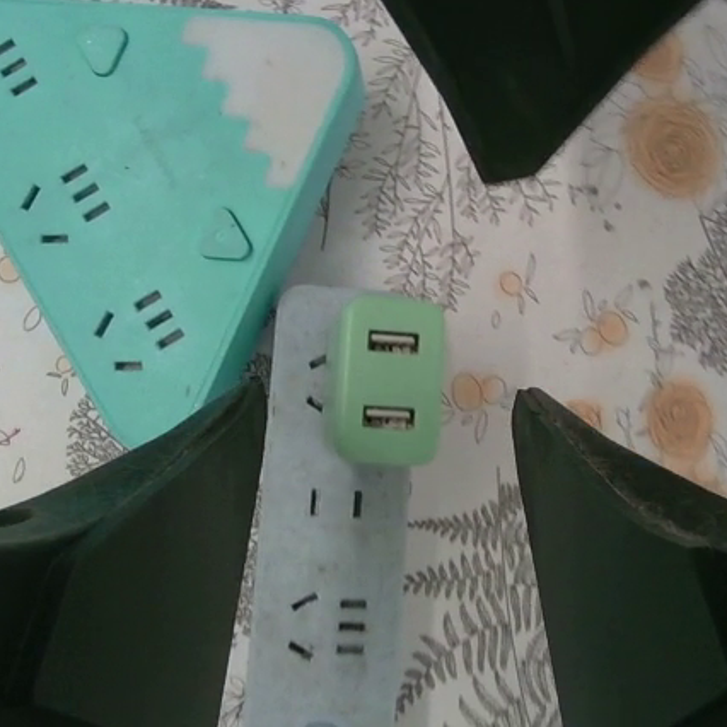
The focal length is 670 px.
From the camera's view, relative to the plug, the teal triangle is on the left.
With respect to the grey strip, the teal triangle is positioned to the left in the frame.
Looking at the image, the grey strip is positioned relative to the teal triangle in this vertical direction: down.
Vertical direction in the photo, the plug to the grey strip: down.
